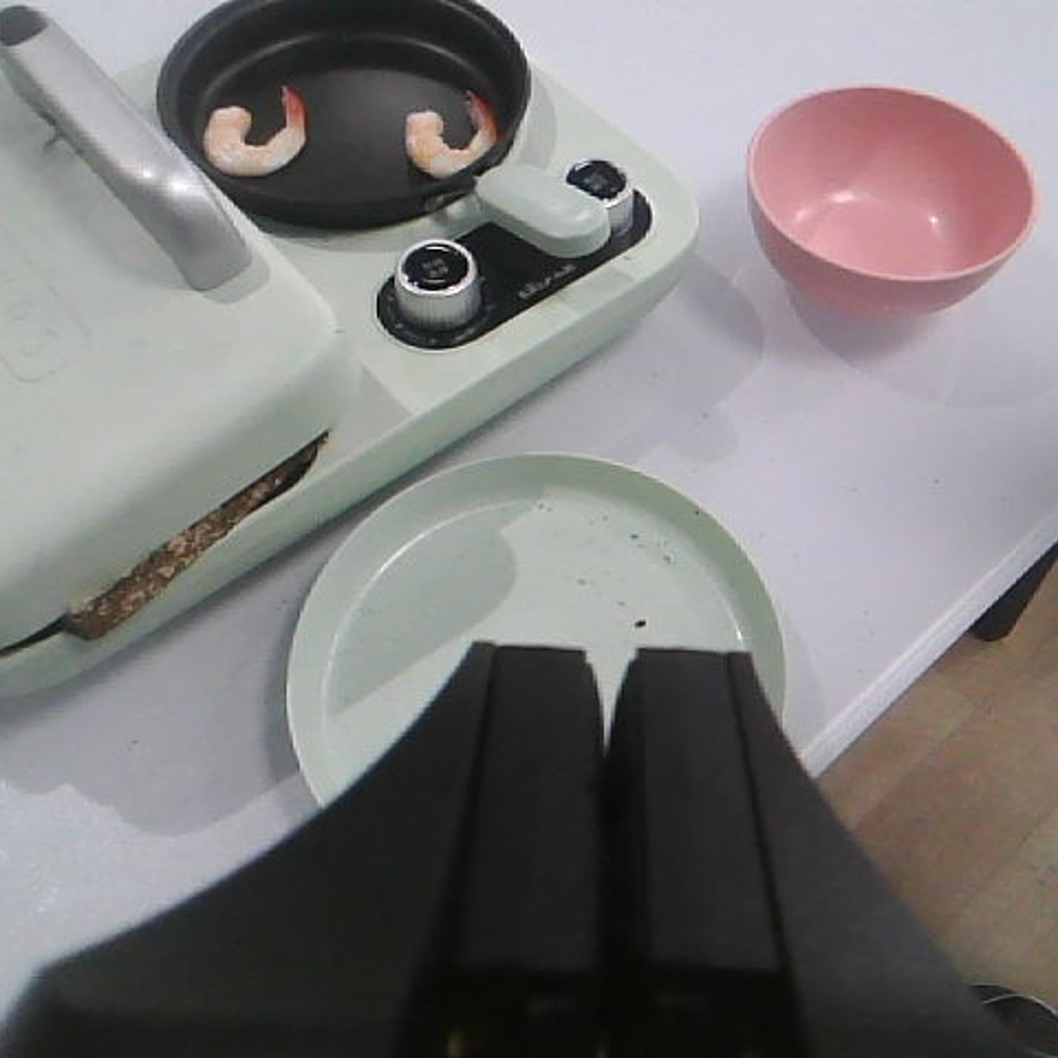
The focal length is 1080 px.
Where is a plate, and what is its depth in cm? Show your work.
Location: (519, 549)
Edges: (292, 654), (750, 563)
Size in the image = √((750 - 292)² + (654 - 563)²) = 467 px
Physical size ≈ 18.1 cm
Distance = focal length · physical size / size in the image = 1080 · 18.1 / 467 = 41.9 cm
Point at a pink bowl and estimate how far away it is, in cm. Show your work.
Location: (891, 199)
Edges: (752, 213), (1033, 188)
Size in the image = √((1033 - 752)² + (213 - 188)²) = 282 px
Physical size ≈ 13.7 cm
Distance = focal length · physical size / size in the image = 1080 · 13.7 / 282 = 52.5 cm
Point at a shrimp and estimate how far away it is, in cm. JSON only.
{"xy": [230, 153], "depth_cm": 49.0}
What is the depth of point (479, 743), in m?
0.09
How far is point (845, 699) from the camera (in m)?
0.42
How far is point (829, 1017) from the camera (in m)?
0.07
